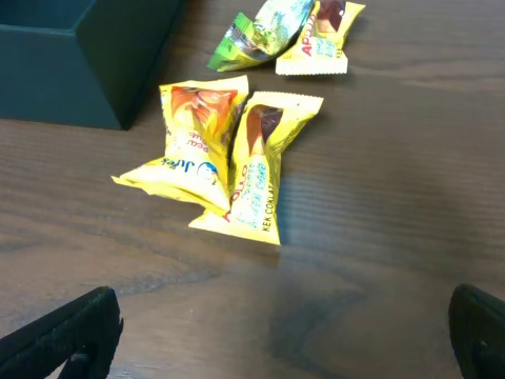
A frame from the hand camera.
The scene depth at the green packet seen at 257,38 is 25.8 cm.
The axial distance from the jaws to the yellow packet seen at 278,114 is 14.8 cm.
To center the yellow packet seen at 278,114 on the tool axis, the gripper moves 0.1 cm to the left and 2.3 cm up.
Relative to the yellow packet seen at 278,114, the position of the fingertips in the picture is lower.
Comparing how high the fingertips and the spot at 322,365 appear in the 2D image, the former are higher.
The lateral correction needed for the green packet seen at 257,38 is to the left.
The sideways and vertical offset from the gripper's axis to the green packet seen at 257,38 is 1.8 cm to the left and 6.7 cm up.
